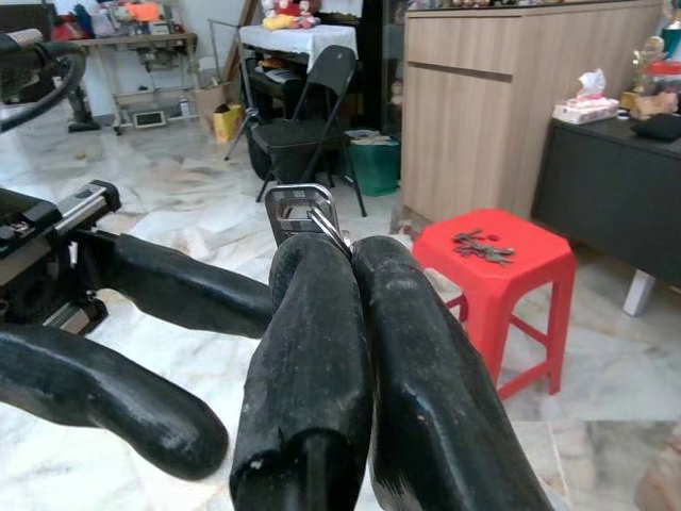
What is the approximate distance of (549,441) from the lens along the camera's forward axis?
3.290 ft

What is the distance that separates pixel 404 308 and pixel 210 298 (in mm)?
113

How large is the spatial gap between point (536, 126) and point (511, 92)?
6.24 inches

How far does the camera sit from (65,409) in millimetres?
121

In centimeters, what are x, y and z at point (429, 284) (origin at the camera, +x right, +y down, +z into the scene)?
(1.6, 0.7, 7.6)

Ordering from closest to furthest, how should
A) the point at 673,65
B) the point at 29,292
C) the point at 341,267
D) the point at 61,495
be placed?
1. the point at 341,267
2. the point at 29,292
3. the point at 61,495
4. the point at 673,65

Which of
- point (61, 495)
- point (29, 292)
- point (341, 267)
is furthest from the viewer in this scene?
point (61, 495)

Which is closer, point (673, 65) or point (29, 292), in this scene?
point (29, 292)

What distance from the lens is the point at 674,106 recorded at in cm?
125.4

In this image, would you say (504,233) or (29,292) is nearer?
(29,292)

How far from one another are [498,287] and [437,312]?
84.4cm

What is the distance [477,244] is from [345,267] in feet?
3.02

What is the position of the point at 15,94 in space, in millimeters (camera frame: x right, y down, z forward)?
(-116, -54, 152)

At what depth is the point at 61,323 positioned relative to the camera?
17.9cm

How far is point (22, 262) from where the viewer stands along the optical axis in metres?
0.16

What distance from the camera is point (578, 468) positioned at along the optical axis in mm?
950

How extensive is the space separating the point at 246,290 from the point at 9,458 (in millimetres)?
1281

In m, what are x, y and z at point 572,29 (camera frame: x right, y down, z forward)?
(0.664, -0.624, 1.222)

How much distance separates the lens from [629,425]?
3.383 feet

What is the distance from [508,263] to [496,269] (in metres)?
0.04

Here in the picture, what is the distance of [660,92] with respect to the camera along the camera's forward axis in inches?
49.99

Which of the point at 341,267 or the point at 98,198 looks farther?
the point at 98,198

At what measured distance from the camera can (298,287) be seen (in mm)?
71
